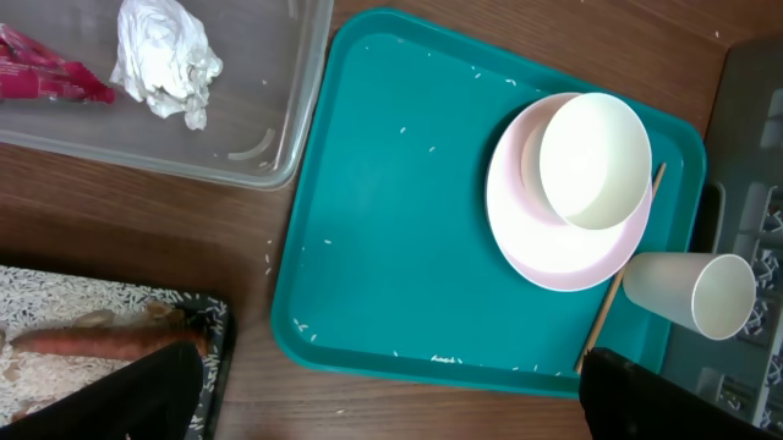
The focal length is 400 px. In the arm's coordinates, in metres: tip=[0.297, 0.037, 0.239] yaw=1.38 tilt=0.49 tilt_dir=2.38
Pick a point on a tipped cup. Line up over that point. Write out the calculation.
Tipped cup: at (691, 293)
Going straight down, the gripper lands at: (310, 246)
Offset right in the image ≈ 0.312 m
Offset up in the image ≈ -0.038 m
Image right, in the arm's axes = (cos(yaw), sin(yaw)) = (cos(1.38), sin(1.38)) = (0.190, 0.982)
Image up, in the arm's axes = (-sin(yaw), cos(yaw)) = (-0.982, 0.190)
Move = offset right * image right + offset up * image up = 0.312 * (0.190, 0.982) + (-0.038) * (-0.982, 0.190) = (0.097, 0.299) m
New position = tip + move = (0.297, 0.037) + (0.097, 0.299) = (0.394, 0.336) m
Distance to move = sqrt(0.097^2 + 0.299^2) = 0.314 m
Lined up before the move (within 0.02 m)? 0.314 >= 0.02, so no
